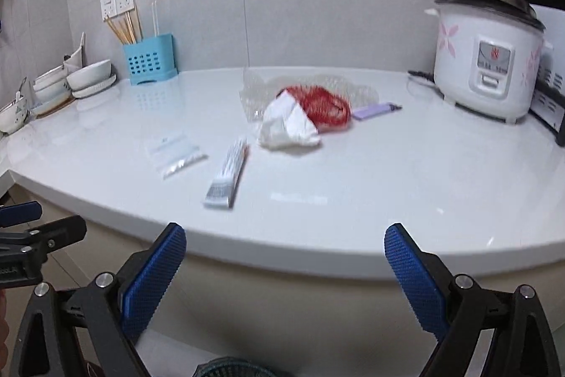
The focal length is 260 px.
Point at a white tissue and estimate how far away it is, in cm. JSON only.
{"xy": [275, 132], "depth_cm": 27.6}
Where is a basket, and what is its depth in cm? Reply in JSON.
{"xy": [219, 374], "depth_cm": 52.4}
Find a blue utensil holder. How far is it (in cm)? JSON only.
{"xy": [149, 58], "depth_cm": 62.1}
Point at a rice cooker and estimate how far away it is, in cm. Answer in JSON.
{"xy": [491, 35], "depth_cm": 27.9}
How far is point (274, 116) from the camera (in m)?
0.315
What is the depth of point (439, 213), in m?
0.199
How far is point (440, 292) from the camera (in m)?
0.063
